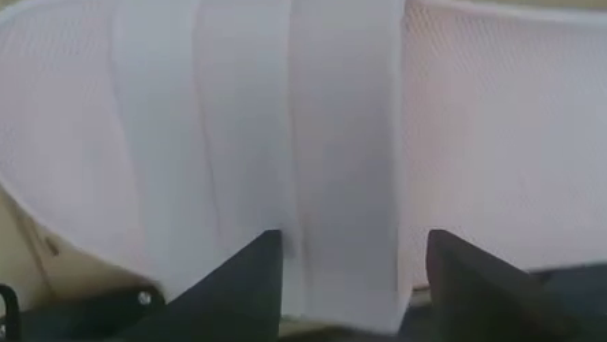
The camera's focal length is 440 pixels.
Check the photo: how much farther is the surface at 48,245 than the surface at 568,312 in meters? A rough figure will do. around 0.27 metres
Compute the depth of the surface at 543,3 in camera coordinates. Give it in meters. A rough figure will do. around 0.28 metres
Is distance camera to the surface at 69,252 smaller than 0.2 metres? no
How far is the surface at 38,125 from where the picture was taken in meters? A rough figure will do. around 0.14 metres
